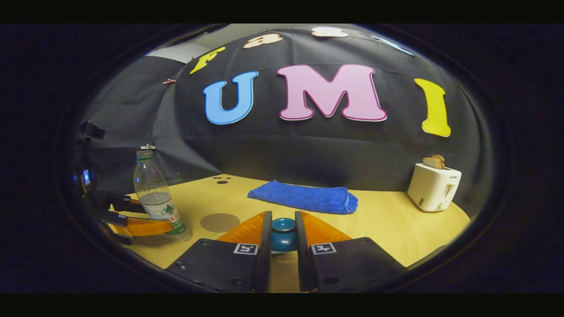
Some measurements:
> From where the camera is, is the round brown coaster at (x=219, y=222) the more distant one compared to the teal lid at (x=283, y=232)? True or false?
True.
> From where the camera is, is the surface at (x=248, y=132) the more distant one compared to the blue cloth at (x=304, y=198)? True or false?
True.
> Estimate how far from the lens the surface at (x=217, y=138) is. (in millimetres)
599 millimetres.
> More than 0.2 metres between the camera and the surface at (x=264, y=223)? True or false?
False.
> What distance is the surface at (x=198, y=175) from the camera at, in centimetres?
69.0 centimetres.
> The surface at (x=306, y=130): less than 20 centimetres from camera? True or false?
False.
